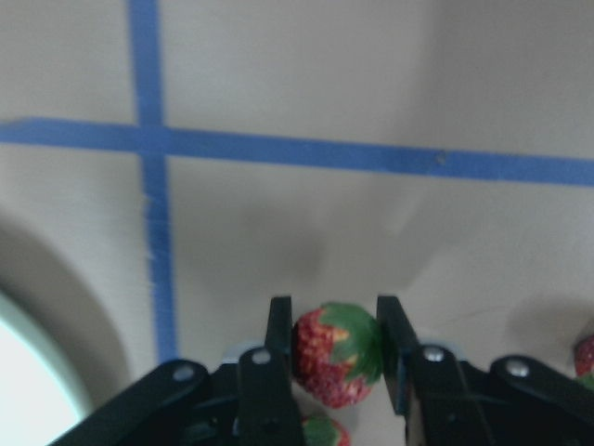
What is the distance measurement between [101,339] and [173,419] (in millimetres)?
103

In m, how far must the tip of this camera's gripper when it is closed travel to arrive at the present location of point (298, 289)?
0.023

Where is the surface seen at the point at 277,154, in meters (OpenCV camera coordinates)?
(-0.009, -0.023, 0.152)

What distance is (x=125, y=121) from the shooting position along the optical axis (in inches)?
5.78

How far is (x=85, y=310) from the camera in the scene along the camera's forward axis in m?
0.177

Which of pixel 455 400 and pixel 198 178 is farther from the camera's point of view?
pixel 198 178

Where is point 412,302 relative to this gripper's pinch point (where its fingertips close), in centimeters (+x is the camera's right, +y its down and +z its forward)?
(3.3, -0.6, 1.7)

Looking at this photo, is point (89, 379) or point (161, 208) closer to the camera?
point (161, 208)

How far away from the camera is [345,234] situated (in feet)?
0.539

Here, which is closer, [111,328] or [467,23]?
[467,23]

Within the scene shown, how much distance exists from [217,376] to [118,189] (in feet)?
0.270

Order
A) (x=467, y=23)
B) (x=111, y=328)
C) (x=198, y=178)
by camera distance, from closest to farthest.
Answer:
(x=467, y=23) → (x=198, y=178) → (x=111, y=328)

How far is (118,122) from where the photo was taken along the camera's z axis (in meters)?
0.147

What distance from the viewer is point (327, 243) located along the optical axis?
166 mm

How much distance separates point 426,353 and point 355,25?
3.90 inches

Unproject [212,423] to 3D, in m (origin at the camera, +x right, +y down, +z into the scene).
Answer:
(-0.022, 0.048, 0.102)

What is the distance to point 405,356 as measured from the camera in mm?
117

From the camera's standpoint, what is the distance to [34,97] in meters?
0.143

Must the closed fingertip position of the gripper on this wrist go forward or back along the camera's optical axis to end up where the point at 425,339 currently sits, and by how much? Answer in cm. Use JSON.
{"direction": "back", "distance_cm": 3.2}

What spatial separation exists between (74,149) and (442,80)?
12.7 cm

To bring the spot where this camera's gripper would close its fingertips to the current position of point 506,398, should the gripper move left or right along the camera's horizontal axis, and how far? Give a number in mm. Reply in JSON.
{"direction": "right", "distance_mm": 35}

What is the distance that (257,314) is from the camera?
0.587 ft

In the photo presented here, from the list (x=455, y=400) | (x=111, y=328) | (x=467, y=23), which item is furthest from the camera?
(x=111, y=328)

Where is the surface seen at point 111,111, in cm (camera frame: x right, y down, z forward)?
(-6.5, -3.7, 14.5)

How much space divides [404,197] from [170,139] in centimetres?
8.5

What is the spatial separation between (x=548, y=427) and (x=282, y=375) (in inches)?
2.32

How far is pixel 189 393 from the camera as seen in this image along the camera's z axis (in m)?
0.100
